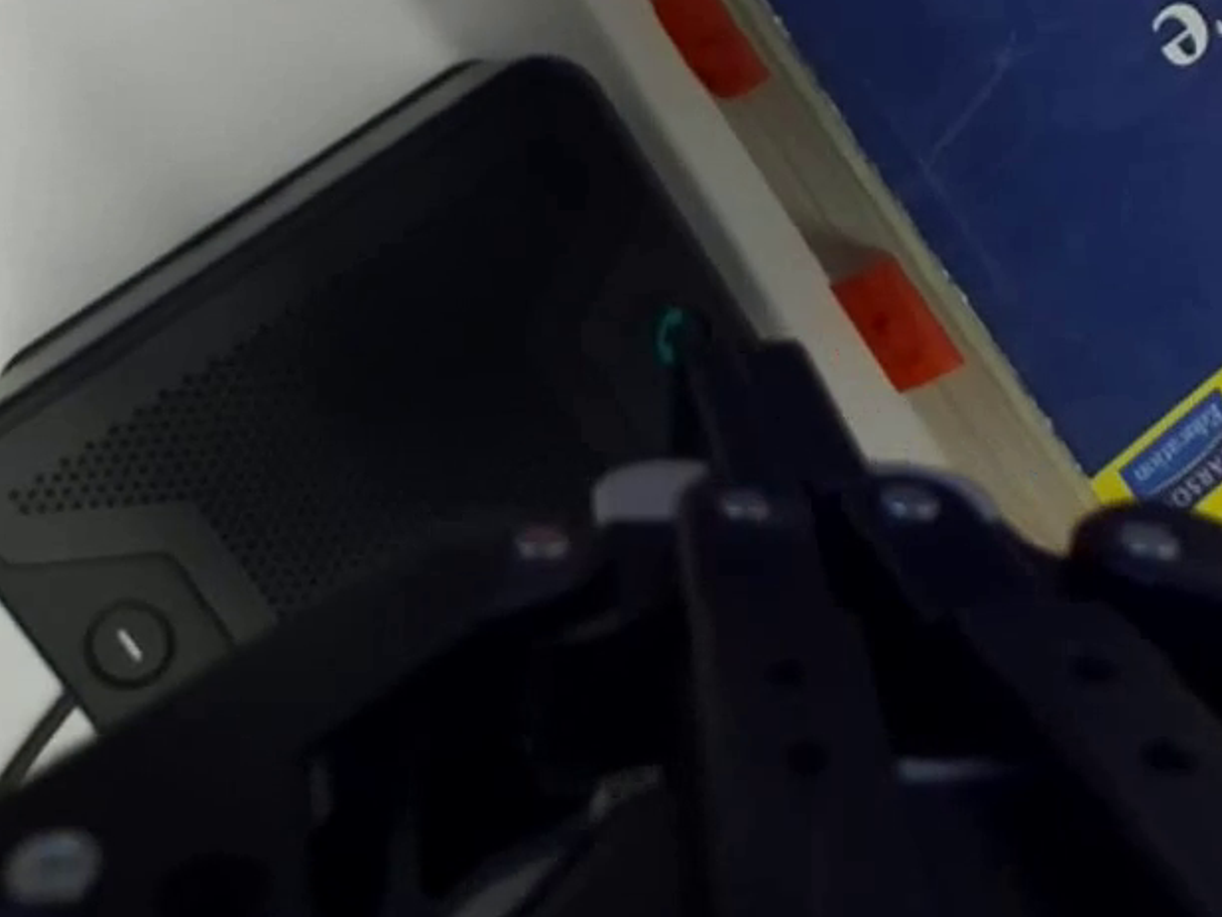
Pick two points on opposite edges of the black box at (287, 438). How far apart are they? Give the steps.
Physical size ≈ 12.0 cm
Edge pixels: (11, 620), (665, 191)
Size in pixels = sqrt((665 - 11)^2 + (620 - 191)^2) = 782 px
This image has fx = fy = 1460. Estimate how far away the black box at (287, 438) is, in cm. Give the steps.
Depth = focal length * physical size / size in pixels = 1460 * 12.0 / 782 = 22.4 cm
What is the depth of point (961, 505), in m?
0.13
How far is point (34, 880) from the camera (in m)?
0.08
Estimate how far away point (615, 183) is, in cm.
22.8
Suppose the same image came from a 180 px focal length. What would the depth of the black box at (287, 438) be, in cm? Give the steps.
Depth = focal length * physical size / size in pixels = 180 * 12.0 / 782 = 2.8 cm
